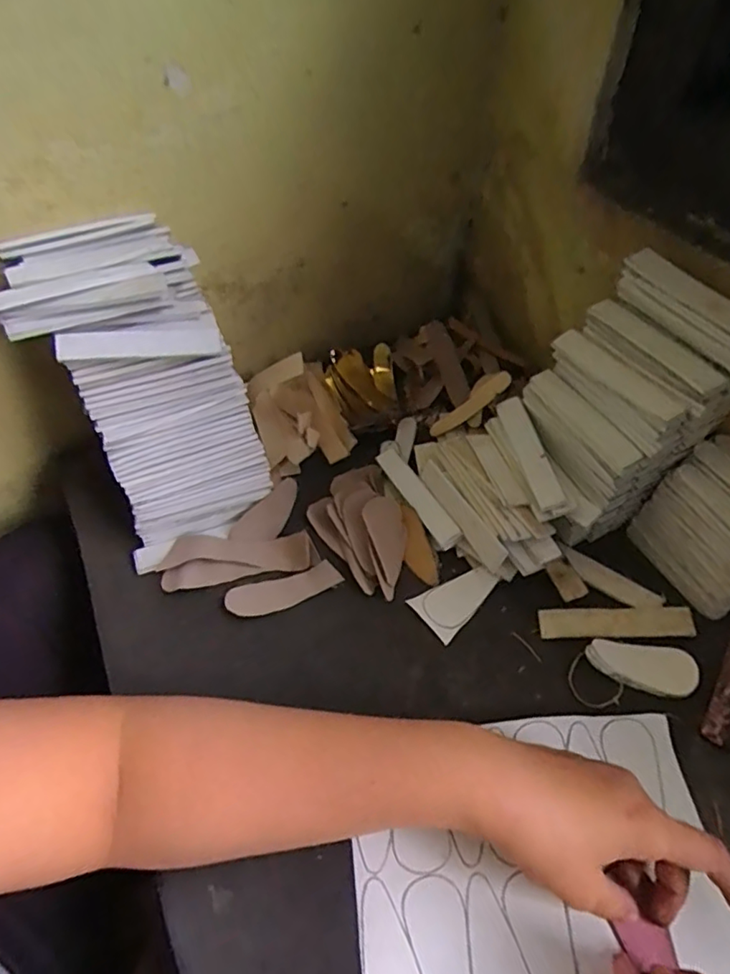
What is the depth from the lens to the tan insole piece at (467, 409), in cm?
51.1
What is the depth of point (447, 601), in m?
0.423
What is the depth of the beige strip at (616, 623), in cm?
40.8
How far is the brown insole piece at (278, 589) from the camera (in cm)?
42.5
